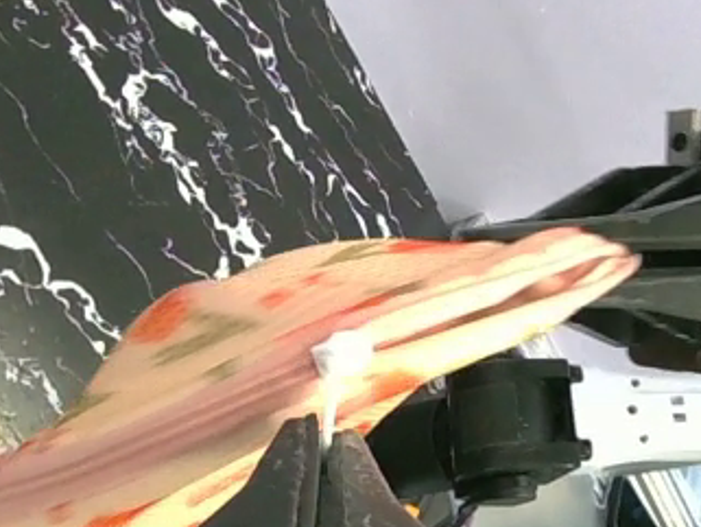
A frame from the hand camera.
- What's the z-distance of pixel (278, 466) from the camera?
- Its depth is about 0.113 m.
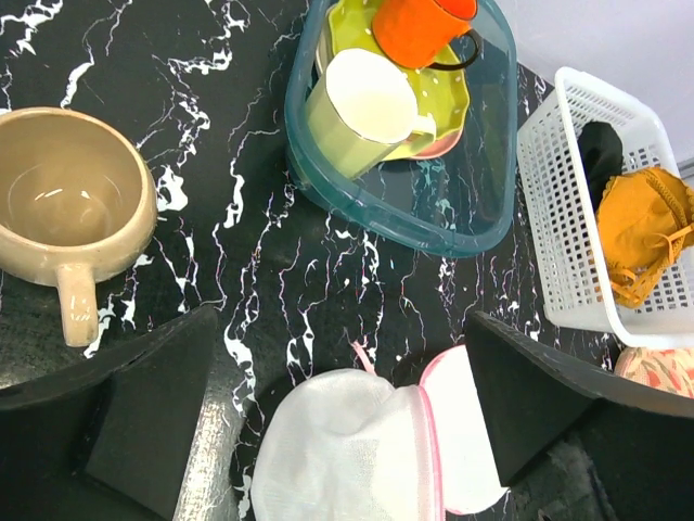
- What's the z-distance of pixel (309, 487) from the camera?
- Its depth is about 0.255 m.
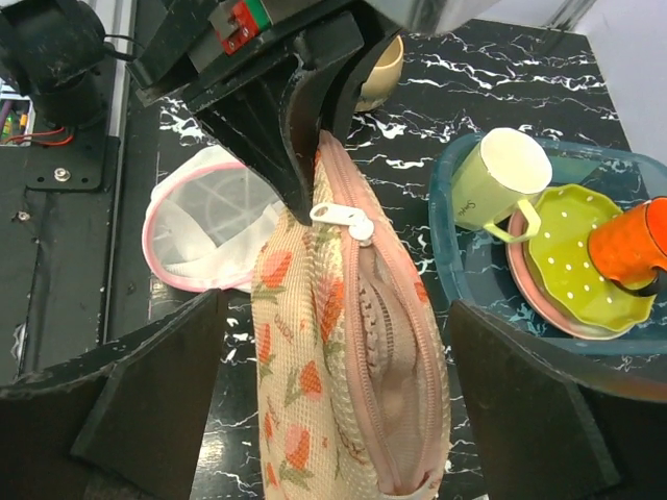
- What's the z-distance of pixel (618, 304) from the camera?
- Its depth is about 0.506 m.
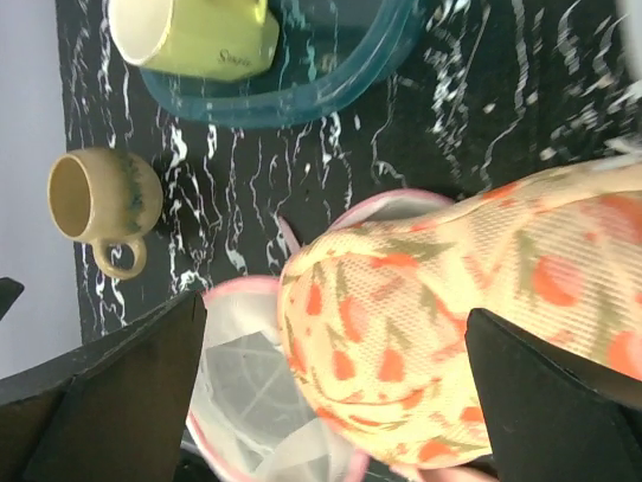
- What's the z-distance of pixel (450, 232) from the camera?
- Its depth is about 0.269 m.
